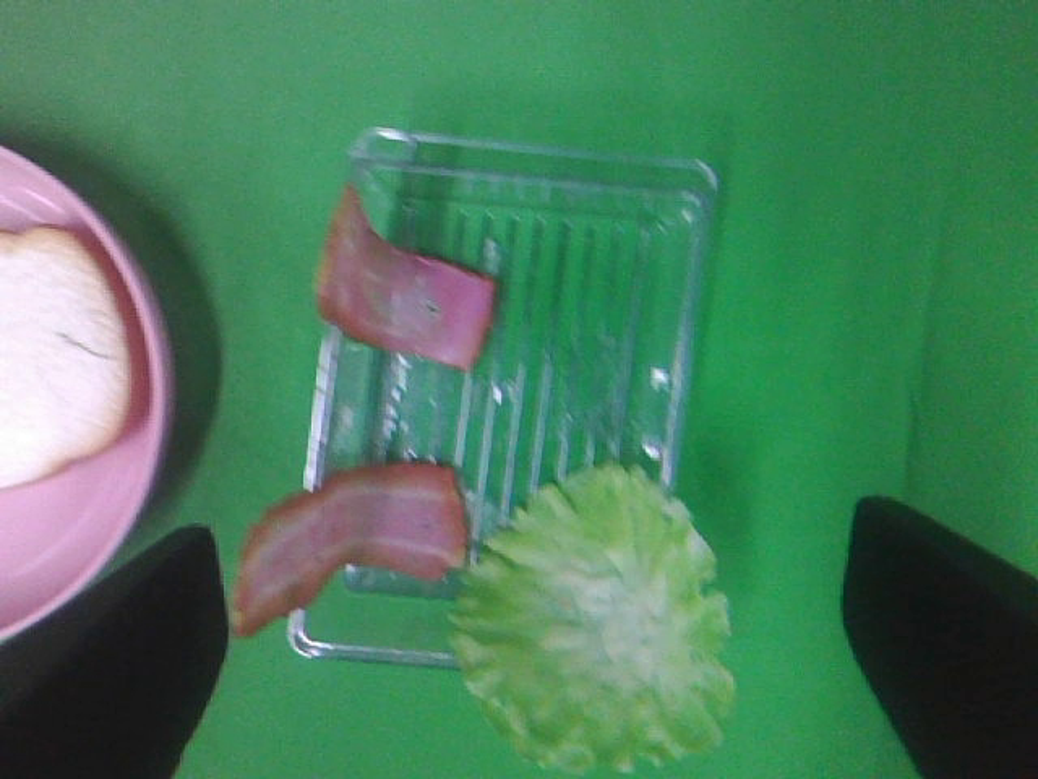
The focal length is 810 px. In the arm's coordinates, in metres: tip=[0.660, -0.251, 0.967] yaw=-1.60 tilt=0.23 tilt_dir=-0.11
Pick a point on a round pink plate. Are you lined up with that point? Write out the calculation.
Round pink plate: at (67, 520)
Going straight down, the gripper lands at: (496, 361)
Gap right in the picture: about -0.176 m
Gap up in the picture: about -0.065 m
Picture right, in the arm's axes = (cos(yaw), sin(yaw)) = (cos(-1.60), sin(-1.60)) = (-0.029, -1.000)
Picture up, in the arm's axes = (-sin(yaw), cos(yaw)) = (1.000, -0.029)
Move = gap right * picture right + gap up * picture up = -0.176 * (-0.029, -1.000) + (-0.065) * (1.000, -0.029) = (-0.060, 0.178) m
New position = tip + move = (0.660, -0.251) + (-0.060, 0.178) = (0.600, -0.073) m
Length of the move = sqrt((-0.060)^2 + 0.178^2) = 0.188 m
Lined up (within 0.02 m)? 0.188 >= 0.02, so no
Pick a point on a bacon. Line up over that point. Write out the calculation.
Bacon: at (394, 518)
Going straight down, the gripper lands at: (496, 361)
Gap right in the picture: about -0.041 m
Gap up in the picture: about -0.063 m
Picture right, in the arm's axes = (cos(yaw), sin(yaw)) = (cos(-1.60), sin(-1.60)) = (-0.029, -1.000)
Picture up, in the arm's axes = (-sin(yaw), cos(yaw)) = (1.000, -0.029)
Move = gap right * picture right + gap up * picture up = -0.041 * (-0.029, -1.000) + (-0.063) * (1.000, -0.029) = (-0.062, 0.043) m
New position = tip + move = (0.660, -0.251) + (-0.062, 0.043) = (0.598, -0.208) m
Length of the move = sqrt((-0.062)^2 + 0.043^2) = 0.075 m
Lined up before moving (within 0.02 m)? 0.075 >= 0.02, so no
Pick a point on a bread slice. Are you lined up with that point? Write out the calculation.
Bread slice: at (62, 333)
Going straight down, the gripper lands at: (496, 361)
Gap right in the picture: about -0.168 m
Gap up in the picture: about 0.013 m
Picture right, in the arm's axes = (cos(yaw), sin(yaw)) = (cos(-1.60), sin(-1.60)) = (-0.029, -1.000)
Picture up, in the arm's axes = (-sin(yaw), cos(yaw)) = (1.000, -0.029)
Move = gap right * picture right + gap up * picture up = -0.168 * (-0.029, -1.000) + 0.013 * (1.000, -0.029) = (0.018, 0.168) m
New position = tip + move = (0.660, -0.251) + (0.018, 0.168) = (0.678, -0.083) m
Length of the move = sqrt(0.018^2 + 0.168^2) = 0.169 m
Lined up (within 0.02 m)? 0.169 >= 0.02, so no
